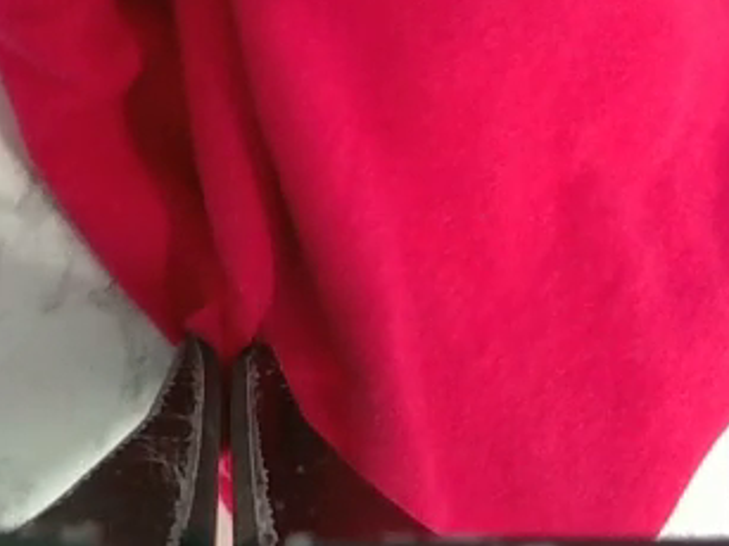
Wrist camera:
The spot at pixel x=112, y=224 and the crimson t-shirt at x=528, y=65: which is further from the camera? crimson t-shirt at x=528, y=65
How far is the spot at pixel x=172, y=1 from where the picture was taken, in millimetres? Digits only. 124
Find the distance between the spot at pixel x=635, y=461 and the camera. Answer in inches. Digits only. 8.0
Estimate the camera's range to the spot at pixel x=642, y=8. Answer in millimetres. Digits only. 181
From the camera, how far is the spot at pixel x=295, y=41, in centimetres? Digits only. 12.8
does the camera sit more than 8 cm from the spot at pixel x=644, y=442 Yes
